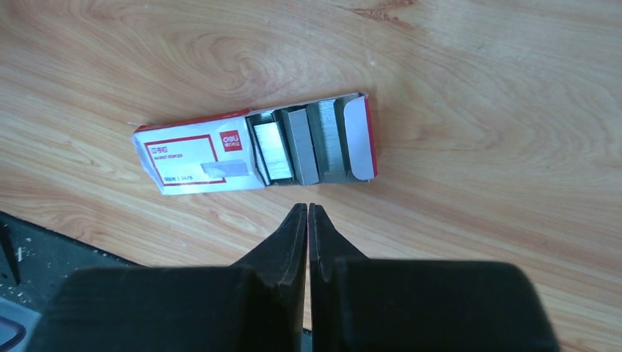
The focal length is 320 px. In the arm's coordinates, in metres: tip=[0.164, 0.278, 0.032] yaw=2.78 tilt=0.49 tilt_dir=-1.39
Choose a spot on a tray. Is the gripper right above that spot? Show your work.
Tray: at (16, 318)
Going straight down, the gripper lands at: (307, 191)
Gap right in the picture ≈ -0.303 m
Gap up in the picture ≈ -0.185 m
Picture right, in the arm's axes = (cos(yaw), sin(yaw)) = (cos(2.78), sin(2.78)) = (-0.935, 0.354)
Picture up, in the arm's axes = (-sin(yaw), cos(yaw)) = (-0.354, -0.935)
Move = gap right * picture right + gap up * picture up = -0.303 * (-0.935, 0.354) + (-0.185) * (-0.354, -0.935) = (0.349, 0.066) m
Goal = tip + move = (0.164, 0.278) + (0.349, 0.066) = (0.513, 0.344) m
Distance to move = sqrt(0.349^2 + 0.066^2) = 0.355 m
Lined up (within 0.02 m)? 0.355 >= 0.02, so no
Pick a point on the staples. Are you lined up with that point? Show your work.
Staples: at (273, 150)
Going straight down, the gripper lands at: (307, 191)
Gap right in the picture ≈ -0.012 m
Gap up in the picture ≈ 0.026 m
Picture right, in the arm's axes = (cos(yaw), sin(yaw)) = (cos(2.78), sin(2.78)) = (-0.935, 0.354)
Picture up, in the arm's axes = (-sin(yaw), cos(yaw)) = (-0.354, -0.935)
Move = gap right * picture right + gap up * picture up = -0.012 * (-0.935, 0.354) + 0.026 * (-0.354, -0.935) = (0.002, -0.029) m
Goal = tip + move = (0.164, 0.278) + (0.002, -0.029) = (0.166, 0.249) m
Distance to move = sqrt(0.002^2 + (-0.029)^2) = 0.029 m
Lined up (within 0.02 m)? 0.029 >= 0.02, so no
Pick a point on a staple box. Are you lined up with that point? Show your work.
Staple box: at (194, 158)
Going straight down, the gripper lands at: (307, 191)
Gap right in the picture ≈ -0.055 m
Gap up in the picture ≈ 0.019 m
Picture right, in the arm's axes = (cos(yaw), sin(yaw)) = (cos(2.78), sin(2.78)) = (-0.935, 0.354)
Picture up, in the arm's axes = (-sin(yaw), cos(yaw)) = (-0.354, -0.935)
Move = gap right * picture right + gap up * picture up = -0.055 * (-0.935, 0.354) + 0.019 * (-0.354, -0.935) = (0.045, -0.037) m
Goal = tip + move = (0.164, 0.278) + (0.045, -0.037) = (0.209, 0.241) m
Distance to move = sqrt(0.045^2 + (-0.037)^2) = 0.058 m
Lined up (within 0.02 m)? 0.058 >= 0.02, so no
